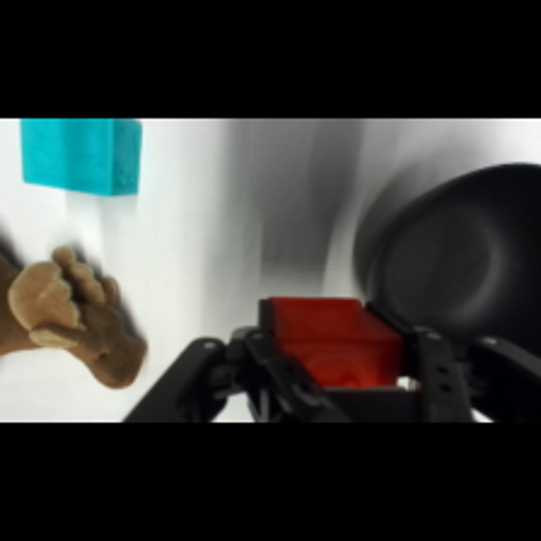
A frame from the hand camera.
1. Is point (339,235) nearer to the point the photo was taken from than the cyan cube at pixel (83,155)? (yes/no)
No
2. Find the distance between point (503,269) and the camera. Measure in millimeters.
Estimated at 276 mm.
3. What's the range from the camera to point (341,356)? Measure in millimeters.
118 mm, roughly.
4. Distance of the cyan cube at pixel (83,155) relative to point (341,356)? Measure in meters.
0.208 m or so.
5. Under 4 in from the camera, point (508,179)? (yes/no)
No
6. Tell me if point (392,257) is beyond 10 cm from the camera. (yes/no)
Yes
